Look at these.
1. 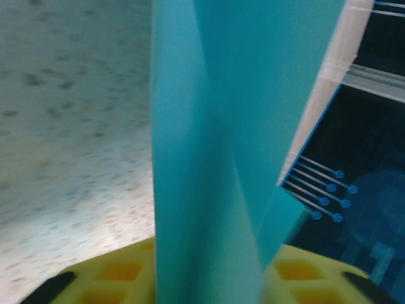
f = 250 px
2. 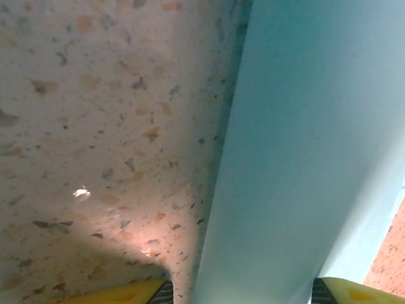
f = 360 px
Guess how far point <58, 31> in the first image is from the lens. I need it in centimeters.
7.3 centimetres.
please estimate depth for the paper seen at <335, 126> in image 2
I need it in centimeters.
7.2 centimetres.
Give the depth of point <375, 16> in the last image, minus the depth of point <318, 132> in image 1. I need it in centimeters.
-56.6 centimetres.
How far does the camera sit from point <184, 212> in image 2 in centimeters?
8.2 centimetres.
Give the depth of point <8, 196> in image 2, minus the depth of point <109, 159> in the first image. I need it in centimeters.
-5.0 centimetres.
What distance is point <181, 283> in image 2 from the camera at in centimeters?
9.5 centimetres.
